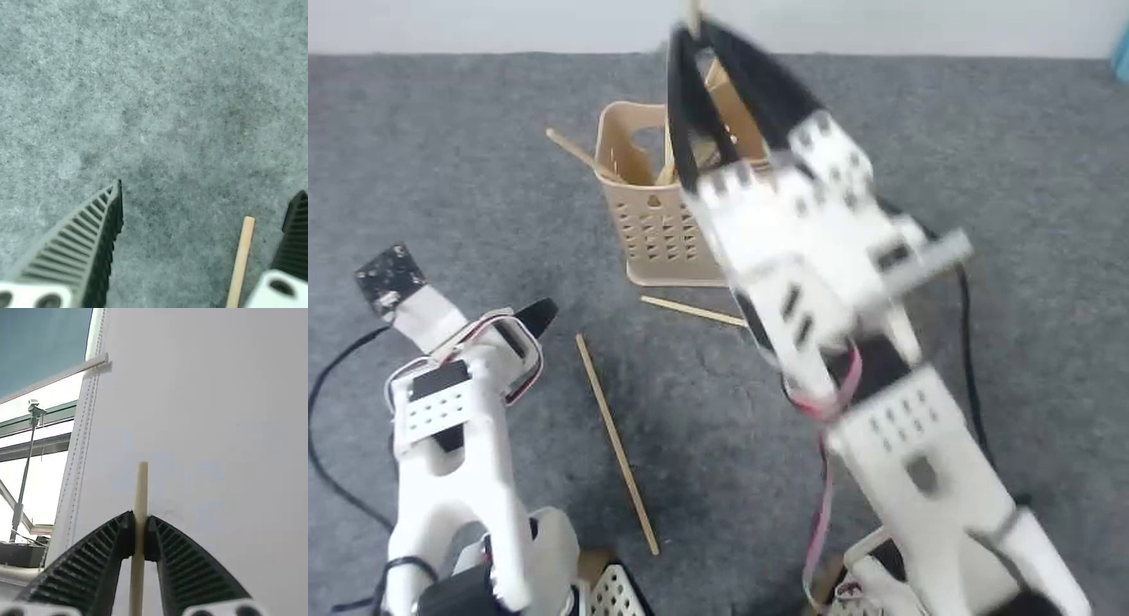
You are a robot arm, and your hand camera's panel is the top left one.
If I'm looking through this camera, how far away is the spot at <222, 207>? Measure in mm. 158 mm
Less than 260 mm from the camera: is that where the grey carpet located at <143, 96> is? Yep
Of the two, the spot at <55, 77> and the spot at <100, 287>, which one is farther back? The spot at <55, 77>
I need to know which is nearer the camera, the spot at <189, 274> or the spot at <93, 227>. The spot at <93, 227>
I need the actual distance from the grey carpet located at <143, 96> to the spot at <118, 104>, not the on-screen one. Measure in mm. 14 mm
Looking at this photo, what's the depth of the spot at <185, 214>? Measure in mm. 155 mm
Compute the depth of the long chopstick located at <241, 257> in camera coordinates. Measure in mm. 156 mm
